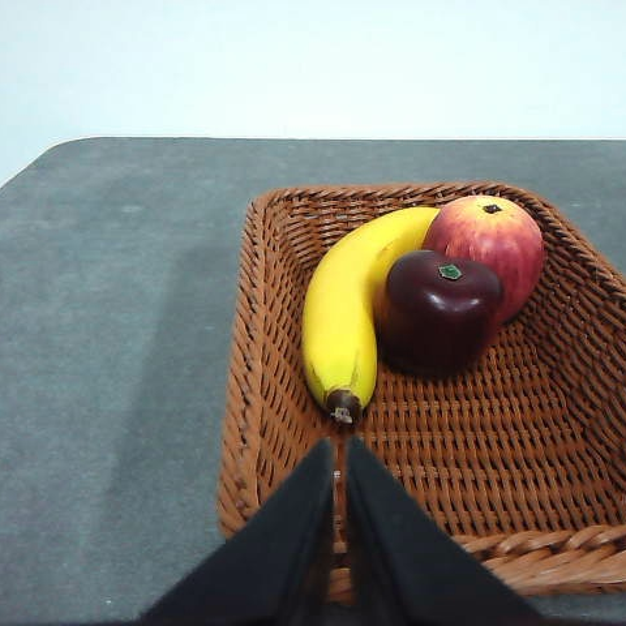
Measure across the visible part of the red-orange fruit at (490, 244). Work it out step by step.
Physical size ≈ 6.8 cm
Edge pixels: (448, 202), (533, 289)
Apparent size = √((533 − 448)² + (289 − 202)²) = 122 px
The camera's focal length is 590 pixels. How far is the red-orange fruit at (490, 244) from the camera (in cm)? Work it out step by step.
Depth = focal length × physical size / apparent size = 590 × 6.8 / 122 = 32.9 cm
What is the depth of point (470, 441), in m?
0.272
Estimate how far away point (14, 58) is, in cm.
62.8
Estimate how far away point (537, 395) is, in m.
0.300
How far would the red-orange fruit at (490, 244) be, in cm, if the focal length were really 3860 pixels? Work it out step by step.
Depth = focal length × physical size / apparent size = 3860 × 6.8 / 122 = 215.1 cm
